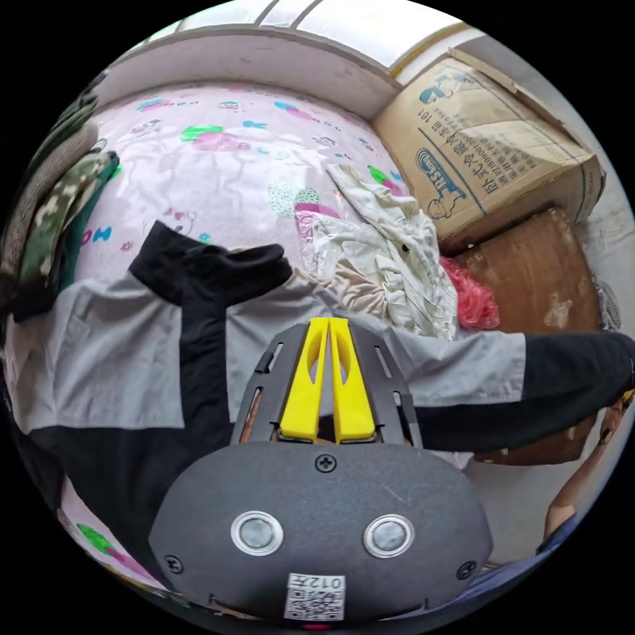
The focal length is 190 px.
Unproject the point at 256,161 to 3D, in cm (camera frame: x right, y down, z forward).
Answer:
(-16.6, -42.7, 36.2)

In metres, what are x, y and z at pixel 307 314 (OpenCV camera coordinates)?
(-0.019, -0.015, 0.295)

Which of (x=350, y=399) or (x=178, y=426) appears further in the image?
(x=178, y=426)

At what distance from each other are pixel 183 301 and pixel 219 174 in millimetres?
329

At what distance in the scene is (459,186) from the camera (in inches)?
19.13

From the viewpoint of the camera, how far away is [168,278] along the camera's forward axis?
0.676ft

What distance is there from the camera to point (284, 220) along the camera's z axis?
362 mm

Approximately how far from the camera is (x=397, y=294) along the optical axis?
41.6 centimetres

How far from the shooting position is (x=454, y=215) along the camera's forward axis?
55.1 centimetres

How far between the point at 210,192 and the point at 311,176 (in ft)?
0.918

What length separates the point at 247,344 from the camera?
249 mm

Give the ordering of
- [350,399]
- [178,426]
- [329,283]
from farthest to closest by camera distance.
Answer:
[329,283]
[178,426]
[350,399]

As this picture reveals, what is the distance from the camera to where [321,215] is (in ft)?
1.321

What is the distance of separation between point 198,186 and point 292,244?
25.7 centimetres

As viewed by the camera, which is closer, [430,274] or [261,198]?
[261,198]

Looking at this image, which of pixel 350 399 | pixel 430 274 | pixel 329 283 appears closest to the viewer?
pixel 350 399

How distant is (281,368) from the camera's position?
8.5 cm

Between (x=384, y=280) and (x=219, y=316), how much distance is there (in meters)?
0.370

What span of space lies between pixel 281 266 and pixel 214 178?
309mm

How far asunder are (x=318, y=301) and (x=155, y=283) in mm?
251

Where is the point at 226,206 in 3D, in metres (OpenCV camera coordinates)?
(-0.191, -0.241, 0.310)

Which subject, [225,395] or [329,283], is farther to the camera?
[329,283]

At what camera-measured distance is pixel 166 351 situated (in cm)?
19.7
